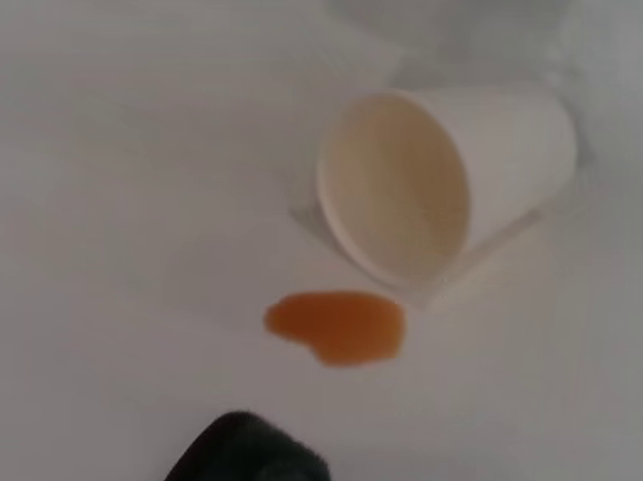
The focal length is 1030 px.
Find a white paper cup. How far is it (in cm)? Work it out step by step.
Location: (431, 172)
Endpoints: (388, 91), (497, 237)
Apparent span = √((497 - 388)² + (237 - 91)²) = 182 px
Physical span ≈ 7.0 cm
Distance = focal length · physical span / apparent span = 1030 · 7.0 / 182 = 39.6 cm
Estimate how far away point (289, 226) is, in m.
0.400
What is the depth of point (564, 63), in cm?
52.2
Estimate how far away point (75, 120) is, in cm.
45.0
